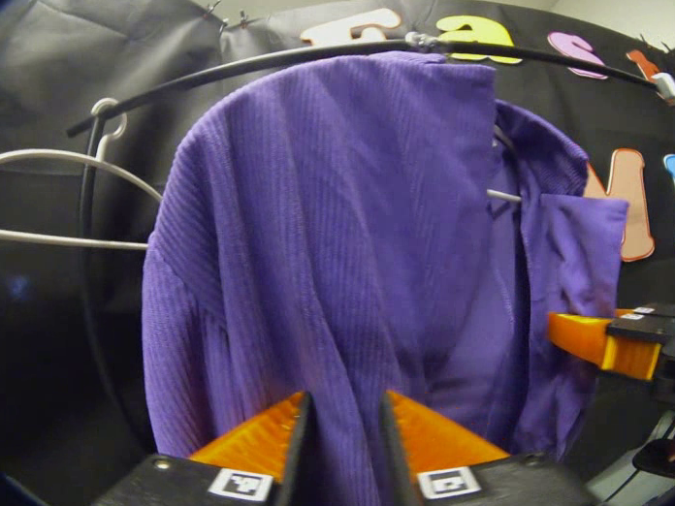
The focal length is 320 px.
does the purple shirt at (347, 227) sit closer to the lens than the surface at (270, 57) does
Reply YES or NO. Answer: YES.
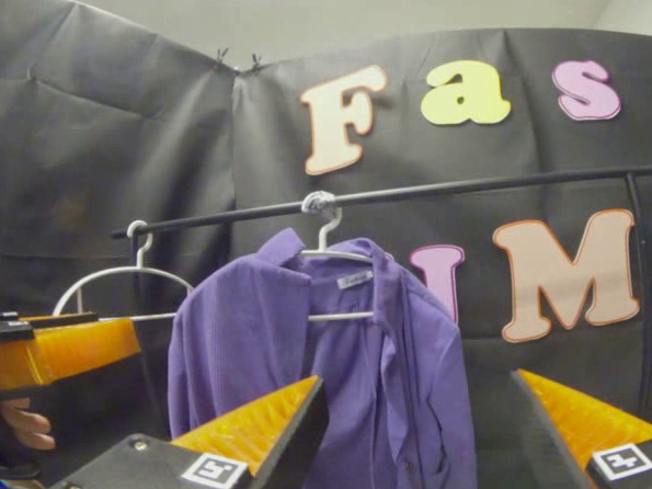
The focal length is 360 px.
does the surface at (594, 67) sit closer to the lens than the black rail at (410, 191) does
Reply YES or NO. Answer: NO.
